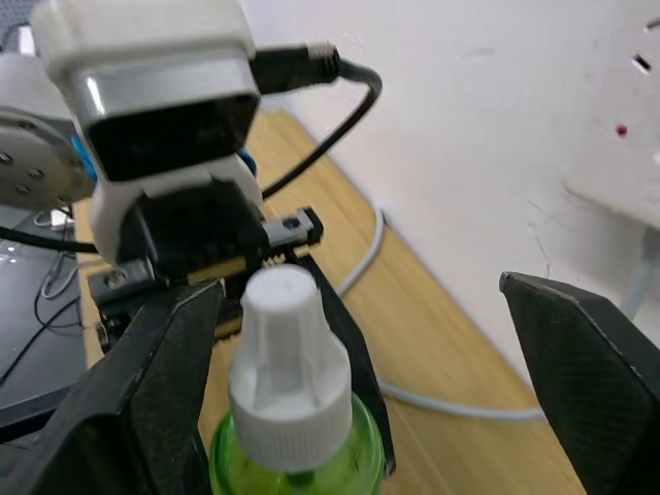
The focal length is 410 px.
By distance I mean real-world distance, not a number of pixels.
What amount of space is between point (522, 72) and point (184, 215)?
24.4 cm

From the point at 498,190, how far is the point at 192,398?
11.64 inches

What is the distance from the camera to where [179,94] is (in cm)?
8.6

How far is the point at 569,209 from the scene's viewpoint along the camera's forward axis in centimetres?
26.2

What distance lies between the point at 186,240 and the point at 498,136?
25.6 centimetres

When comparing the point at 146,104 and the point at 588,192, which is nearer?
the point at 146,104

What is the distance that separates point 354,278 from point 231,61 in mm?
321

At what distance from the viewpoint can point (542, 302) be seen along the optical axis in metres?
0.085

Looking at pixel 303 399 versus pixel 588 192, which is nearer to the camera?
pixel 303 399

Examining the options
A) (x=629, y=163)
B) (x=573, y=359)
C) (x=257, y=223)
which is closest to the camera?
(x=573, y=359)

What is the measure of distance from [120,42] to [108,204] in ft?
0.213

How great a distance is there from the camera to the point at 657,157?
18.8 cm

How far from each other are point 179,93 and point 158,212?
55mm

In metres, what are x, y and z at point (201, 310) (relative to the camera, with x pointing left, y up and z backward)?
(0.028, -0.015, -0.088)

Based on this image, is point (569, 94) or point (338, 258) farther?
point (338, 258)

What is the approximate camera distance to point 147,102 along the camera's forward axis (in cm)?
8.3

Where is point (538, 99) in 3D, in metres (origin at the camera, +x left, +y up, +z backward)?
(-0.136, 0.094, -0.260)

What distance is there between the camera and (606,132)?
0.201m

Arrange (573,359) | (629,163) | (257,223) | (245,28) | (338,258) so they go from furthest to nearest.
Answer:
(338,258) > (629,163) > (257,223) > (245,28) > (573,359)

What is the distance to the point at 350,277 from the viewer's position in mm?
400

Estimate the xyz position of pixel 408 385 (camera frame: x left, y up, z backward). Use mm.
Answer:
(-63, -113, -321)

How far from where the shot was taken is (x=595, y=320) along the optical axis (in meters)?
0.071

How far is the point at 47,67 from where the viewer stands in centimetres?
8.2
